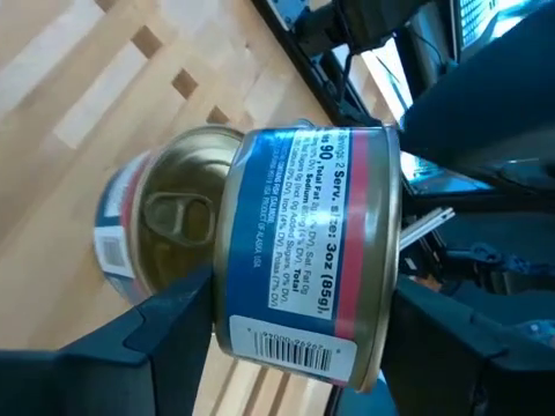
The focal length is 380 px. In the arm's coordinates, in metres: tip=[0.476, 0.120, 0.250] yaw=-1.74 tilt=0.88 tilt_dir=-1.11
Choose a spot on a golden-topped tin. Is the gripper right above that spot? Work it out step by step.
Golden-topped tin: pixel (167, 225)
Going straight down, the gripper lands at: (128, 269)
Offset right in the picture: about -0.009 m, after correcting for the viewing angle (in raw pixels, the point is right of the landing spot)
Offset up in the picture: about 0.018 m
Picture right, in the arm's axes = (cos(yaw), sin(yaw)) = (cos(-1.74), sin(-1.74)) = (-0.168, -0.986)
Picture up, in the arm's axes = (-sin(yaw), cos(yaw)) = (0.986, -0.168)
Move = offset right * picture right + offset up * picture up = -0.009 * (-0.168, -0.986) + 0.018 * (0.986, -0.168) = (0.019, 0.006) m
New position = tip + move = (0.476, 0.120) + (0.019, 0.006) = (0.495, 0.126) m
Distance to move = sqrt(0.019^2 + 0.006^2) = 0.01992 m
Lined up (within 0.02 m)? 0.01992 < 0.02, so yes
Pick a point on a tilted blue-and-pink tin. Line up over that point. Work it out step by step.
Tilted blue-and-pink tin: pixel (306, 250)
Going straight down, the gripper lands at: (128, 269)
Offset right in the picture: about -0.015 m, after correcting for the viewing angle (in raw pixels, the point is right of the landing spot)
Offset up in the picture: about 0.007 m
Picture right, in the arm's axes = (cos(yaw), sin(yaw)) = (cos(-1.74), sin(-1.74)) = (-0.168, -0.986)
Picture up, in the arm's axes = (-sin(yaw), cos(yaw)) = (0.986, -0.168)
Move = offset right * picture right + offset up * picture up = -0.015 * (-0.168, -0.986) + 0.007 * (0.986, -0.168) = (0.009, 0.014) m
New position = tip + move = (0.476, 0.120) + (0.009, 0.014) = (0.485, 0.134) m
Distance to move = sqrt(0.009^2 + 0.014^2) = 0.017 m
Lined up already (within 0.02 m)? 0.017 < 0.02, so yes
